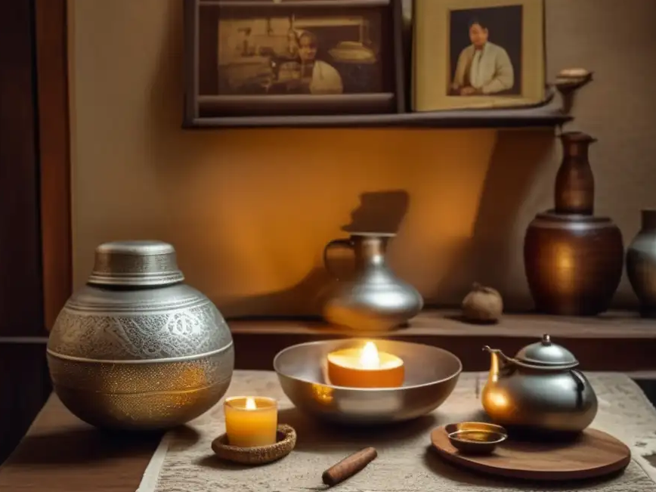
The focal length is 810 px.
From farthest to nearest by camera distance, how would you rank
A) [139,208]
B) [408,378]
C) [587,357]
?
[139,208]
[587,357]
[408,378]

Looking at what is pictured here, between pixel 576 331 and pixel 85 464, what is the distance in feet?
3.22

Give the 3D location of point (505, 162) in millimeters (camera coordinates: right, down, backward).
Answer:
(405, -190, -1839)

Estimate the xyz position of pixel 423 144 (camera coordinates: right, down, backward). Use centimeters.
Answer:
(22, -23, -184)

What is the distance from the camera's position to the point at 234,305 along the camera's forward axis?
73.8 inches

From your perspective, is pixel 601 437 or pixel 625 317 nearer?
pixel 601 437

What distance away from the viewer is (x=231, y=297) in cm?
188

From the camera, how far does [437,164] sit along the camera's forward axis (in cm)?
184

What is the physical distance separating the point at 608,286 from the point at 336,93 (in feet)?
2.32

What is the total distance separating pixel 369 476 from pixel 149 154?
3.69 ft

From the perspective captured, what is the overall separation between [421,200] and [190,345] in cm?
93

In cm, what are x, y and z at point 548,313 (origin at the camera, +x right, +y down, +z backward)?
(48, 15, -173)

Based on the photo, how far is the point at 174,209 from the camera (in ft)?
6.11

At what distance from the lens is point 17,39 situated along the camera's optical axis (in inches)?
69.6

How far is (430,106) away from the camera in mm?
1734

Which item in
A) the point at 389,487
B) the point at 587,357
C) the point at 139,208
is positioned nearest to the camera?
the point at 389,487

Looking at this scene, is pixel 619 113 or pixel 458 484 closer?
pixel 458 484

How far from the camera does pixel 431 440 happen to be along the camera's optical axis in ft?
3.35

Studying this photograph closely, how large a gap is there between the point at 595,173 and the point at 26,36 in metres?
1.31

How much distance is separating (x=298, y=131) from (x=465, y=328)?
0.59 m

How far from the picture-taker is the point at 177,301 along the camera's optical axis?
42.4 inches

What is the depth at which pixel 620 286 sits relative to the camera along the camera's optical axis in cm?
185
